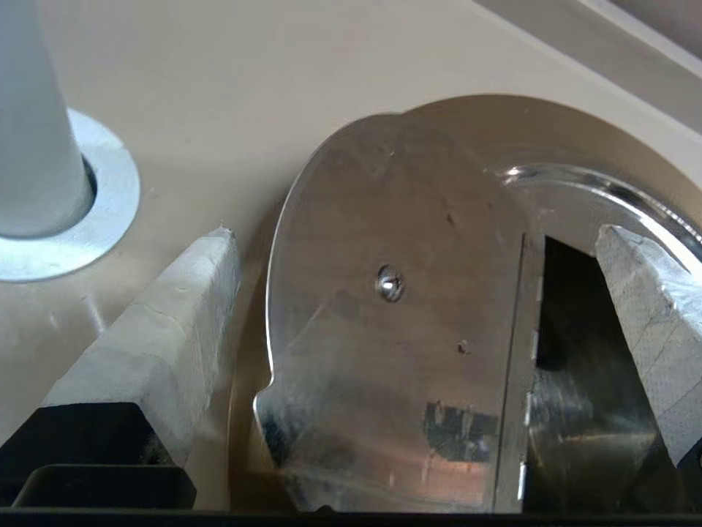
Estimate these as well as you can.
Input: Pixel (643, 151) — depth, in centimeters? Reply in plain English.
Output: From where the picture was taken, pixel (643, 151) is about 25.2 centimeters away.
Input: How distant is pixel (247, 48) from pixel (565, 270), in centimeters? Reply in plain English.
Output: The estimated distance from pixel (247, 48) to pixel (565, 270) is 16.3 centimeters.
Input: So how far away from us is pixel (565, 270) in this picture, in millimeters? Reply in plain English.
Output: Seen from the camera, pixel (565, 270) lies at a depth of 201 millimeters.
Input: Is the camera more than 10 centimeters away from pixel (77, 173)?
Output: yes
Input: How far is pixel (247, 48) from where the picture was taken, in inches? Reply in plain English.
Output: In this image, the depth of pixel (247, 48) is roughly 7.8 inches.
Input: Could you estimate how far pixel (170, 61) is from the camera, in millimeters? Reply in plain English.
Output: The z-distance from the camera to pixel (170, 61) is 184 millimeters.
